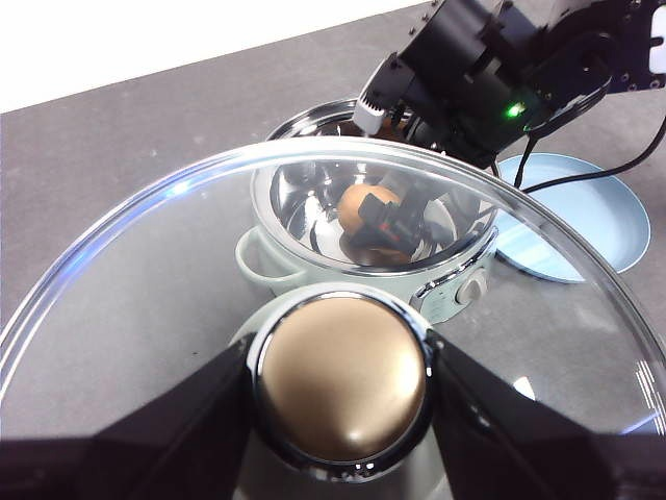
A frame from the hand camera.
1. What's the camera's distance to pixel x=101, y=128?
0.721 m.
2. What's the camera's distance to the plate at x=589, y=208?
0.594 m.
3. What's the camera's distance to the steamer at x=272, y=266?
0.403 m.
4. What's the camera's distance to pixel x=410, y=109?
0.351 m.
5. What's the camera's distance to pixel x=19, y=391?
0.468 m.
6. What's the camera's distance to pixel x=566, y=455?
0.062 m.
